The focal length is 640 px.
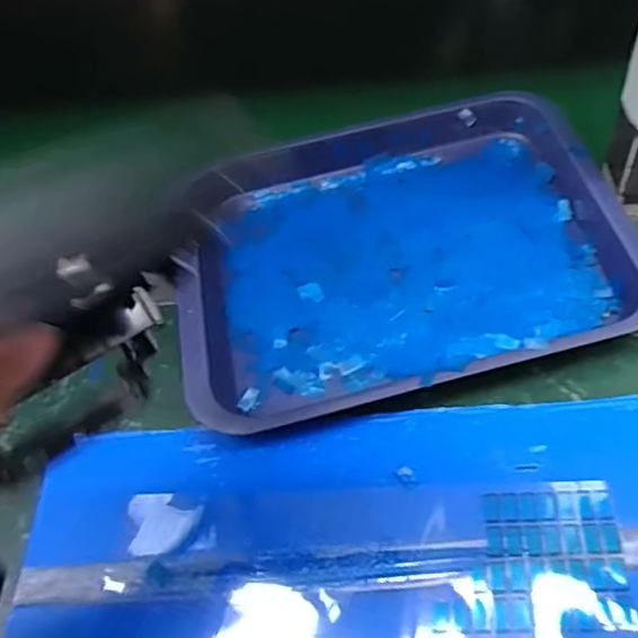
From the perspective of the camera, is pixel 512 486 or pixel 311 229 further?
pixel 311 229

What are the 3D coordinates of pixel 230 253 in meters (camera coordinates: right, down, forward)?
(-0.059, -0.046, 0.446)

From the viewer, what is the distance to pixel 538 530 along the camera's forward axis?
319 mm

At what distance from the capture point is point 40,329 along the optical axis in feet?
0.733

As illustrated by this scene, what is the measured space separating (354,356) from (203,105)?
4.067 feet

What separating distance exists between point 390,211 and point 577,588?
261 millimetres

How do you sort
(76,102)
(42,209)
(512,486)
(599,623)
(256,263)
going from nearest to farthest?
1. (599,623)
2. (512,486)
3. (256,263)
4. (42,209)
5. (76,102)

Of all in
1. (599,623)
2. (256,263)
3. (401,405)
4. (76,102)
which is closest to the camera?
(599,623)

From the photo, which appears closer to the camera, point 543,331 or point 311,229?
point 543,331

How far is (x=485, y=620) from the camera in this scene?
0.306 m

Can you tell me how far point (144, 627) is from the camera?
332mm

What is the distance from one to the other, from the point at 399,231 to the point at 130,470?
0.727 feet

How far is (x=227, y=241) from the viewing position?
1.481ft

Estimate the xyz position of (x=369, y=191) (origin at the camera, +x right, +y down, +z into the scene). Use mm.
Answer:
(37, -94, 462)

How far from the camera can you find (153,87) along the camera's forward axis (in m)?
1.480

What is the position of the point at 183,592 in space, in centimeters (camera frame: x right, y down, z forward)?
(-6.4, 13.2, 33.8)

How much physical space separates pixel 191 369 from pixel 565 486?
213 millimetres

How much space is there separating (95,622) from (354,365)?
0.592 feet

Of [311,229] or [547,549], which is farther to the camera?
[311,229]

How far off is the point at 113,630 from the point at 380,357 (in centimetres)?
19.0

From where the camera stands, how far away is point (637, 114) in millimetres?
361

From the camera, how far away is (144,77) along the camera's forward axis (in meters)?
1.453

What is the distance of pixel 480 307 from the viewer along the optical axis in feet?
1.293
